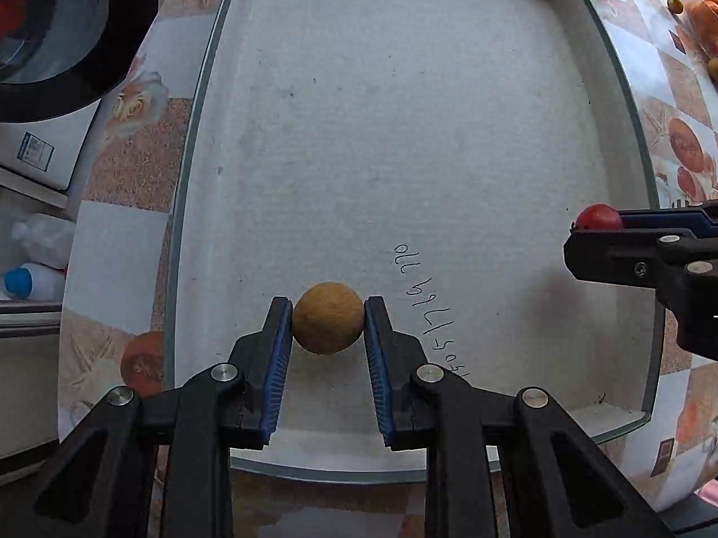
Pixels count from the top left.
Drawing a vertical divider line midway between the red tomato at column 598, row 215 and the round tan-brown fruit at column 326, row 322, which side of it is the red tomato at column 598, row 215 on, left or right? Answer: right
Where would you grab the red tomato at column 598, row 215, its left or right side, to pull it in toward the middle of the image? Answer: left
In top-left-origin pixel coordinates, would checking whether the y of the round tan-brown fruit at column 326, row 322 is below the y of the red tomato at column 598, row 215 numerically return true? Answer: no
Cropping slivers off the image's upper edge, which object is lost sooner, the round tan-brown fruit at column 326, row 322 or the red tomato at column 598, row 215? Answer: the red tomato
